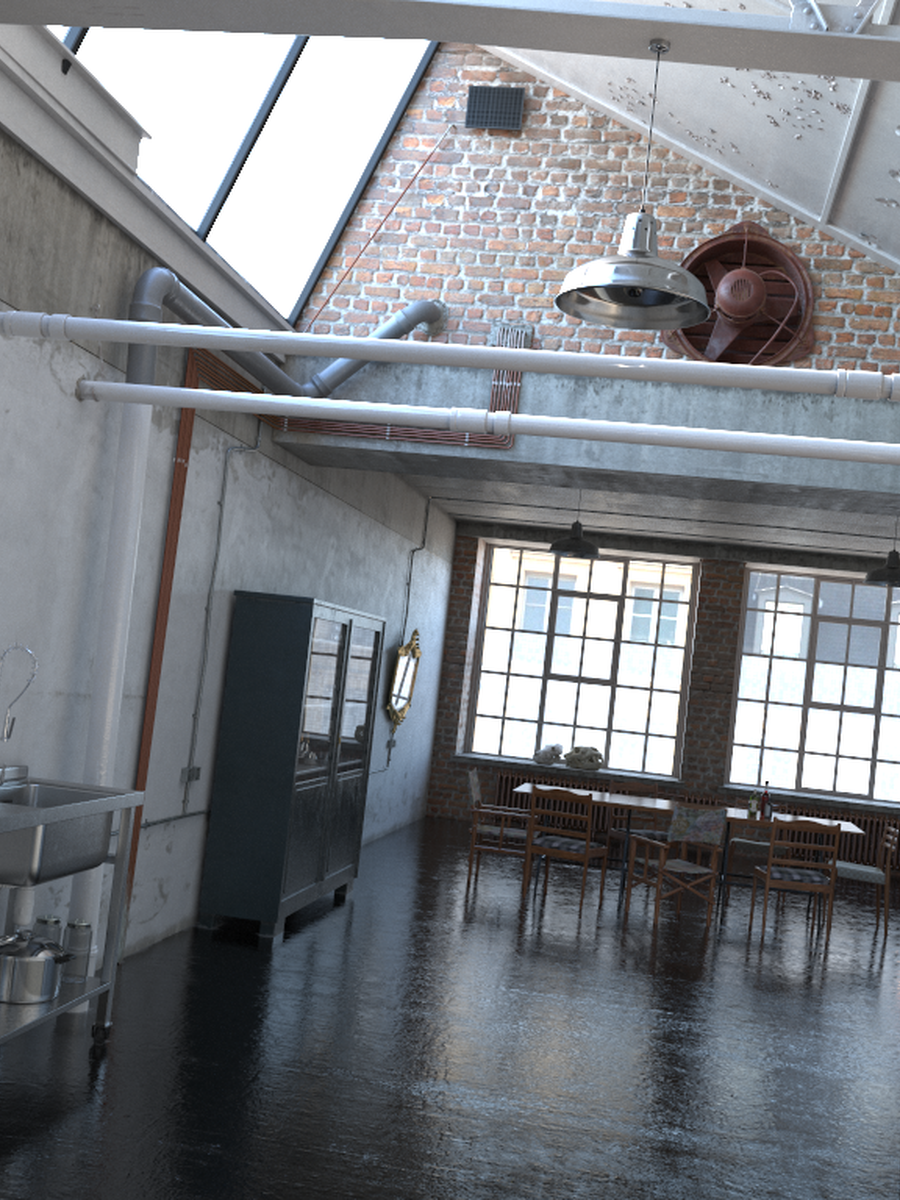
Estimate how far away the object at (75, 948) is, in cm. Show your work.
Edges: (79, 921), (73, 982)
True size: about 28.3 cm
Apparent size = sqrt((79 - 73)^2 + (982 - 921)^2) = 61 px
Focal length: about 1390 px
Depth = focal length * true size / apparent size = 1390 * 28.3 / 61 = 644.9 cm
